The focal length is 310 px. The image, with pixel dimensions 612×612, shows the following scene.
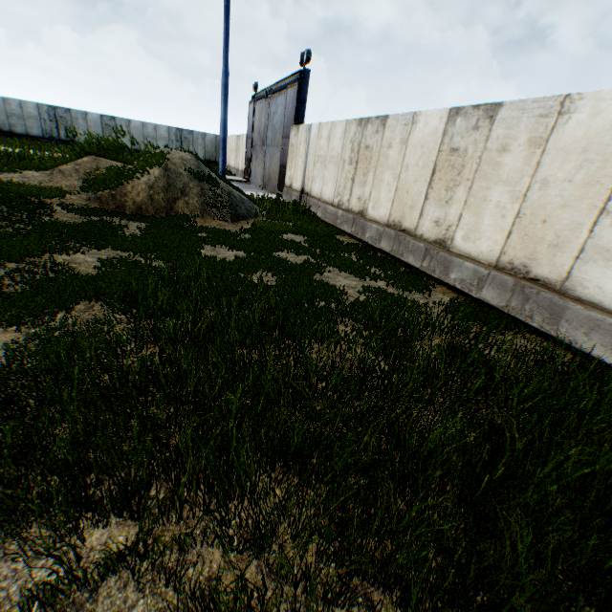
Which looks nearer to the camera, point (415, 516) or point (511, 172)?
point (415, 516)

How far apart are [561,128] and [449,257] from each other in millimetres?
2864

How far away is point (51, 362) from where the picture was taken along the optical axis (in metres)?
2.94

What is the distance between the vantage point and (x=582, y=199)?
4.79 meters

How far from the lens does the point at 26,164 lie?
851 centimetres

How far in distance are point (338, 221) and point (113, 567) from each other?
11.3 meters

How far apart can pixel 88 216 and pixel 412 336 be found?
326 inches

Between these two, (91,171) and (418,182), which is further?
(91,171)

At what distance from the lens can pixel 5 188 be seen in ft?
23.9

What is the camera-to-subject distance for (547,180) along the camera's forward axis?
5.23 meters

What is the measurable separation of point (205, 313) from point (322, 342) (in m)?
1.64

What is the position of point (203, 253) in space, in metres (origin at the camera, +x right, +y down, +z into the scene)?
(-2.36, -1.19, 7.01)

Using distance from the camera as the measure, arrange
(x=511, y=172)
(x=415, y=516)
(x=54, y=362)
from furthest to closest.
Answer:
(x=511, y=172) > (x=54, y=362) > (x=415, y=516)

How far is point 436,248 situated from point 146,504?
291 inches

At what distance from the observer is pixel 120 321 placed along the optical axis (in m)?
4.00

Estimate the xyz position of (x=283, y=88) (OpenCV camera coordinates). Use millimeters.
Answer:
(-1238, -11986, 16859)

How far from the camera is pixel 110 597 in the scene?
63.8 inches

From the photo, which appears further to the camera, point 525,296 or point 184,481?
point 525,296

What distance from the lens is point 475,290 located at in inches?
256

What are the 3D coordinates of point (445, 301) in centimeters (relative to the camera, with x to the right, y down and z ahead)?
(275, -9, 605)

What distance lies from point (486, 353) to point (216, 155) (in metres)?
38.1

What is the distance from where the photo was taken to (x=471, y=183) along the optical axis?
257 inches

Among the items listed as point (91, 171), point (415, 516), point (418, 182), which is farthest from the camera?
point (91, 171)
